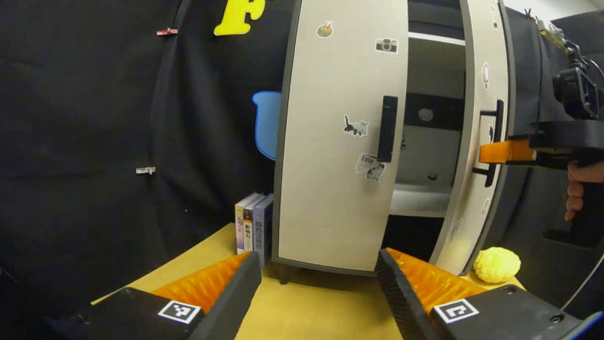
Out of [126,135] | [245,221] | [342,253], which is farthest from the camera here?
[126,135]

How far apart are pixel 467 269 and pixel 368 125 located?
1.700 feet

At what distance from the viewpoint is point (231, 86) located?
3.101 feet

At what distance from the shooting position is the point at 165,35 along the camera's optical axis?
33.82 inches

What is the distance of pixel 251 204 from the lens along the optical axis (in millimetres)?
751

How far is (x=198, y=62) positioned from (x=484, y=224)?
1.233 meters

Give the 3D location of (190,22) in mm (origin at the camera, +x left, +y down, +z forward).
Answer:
(559, -775, 886)

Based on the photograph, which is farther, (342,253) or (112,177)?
(112,177)

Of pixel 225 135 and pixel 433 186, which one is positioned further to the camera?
pixel 225 135

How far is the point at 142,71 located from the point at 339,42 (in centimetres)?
88.7

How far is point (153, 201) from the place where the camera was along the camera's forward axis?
3.413 feet

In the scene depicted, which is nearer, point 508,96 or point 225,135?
point 508,96

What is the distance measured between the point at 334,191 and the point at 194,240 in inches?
38.70

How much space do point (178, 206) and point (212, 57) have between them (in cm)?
82.4

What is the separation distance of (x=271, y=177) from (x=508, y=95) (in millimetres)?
902

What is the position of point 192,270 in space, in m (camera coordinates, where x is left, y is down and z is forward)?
(0.372, 0.397, 0.710)

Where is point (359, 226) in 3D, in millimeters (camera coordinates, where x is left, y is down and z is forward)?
(-134, 154, 556)

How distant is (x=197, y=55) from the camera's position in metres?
0.919

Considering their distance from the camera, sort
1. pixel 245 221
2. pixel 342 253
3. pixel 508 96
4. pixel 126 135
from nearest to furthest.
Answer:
1. pixel 508 96
2. pixel 342 253
3. pixel 245 221
4. pixel 126 135

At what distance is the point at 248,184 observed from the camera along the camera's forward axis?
1.055 m

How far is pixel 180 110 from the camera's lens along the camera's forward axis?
3.281 feet

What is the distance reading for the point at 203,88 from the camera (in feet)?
3.151

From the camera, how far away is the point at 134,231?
94.1cm
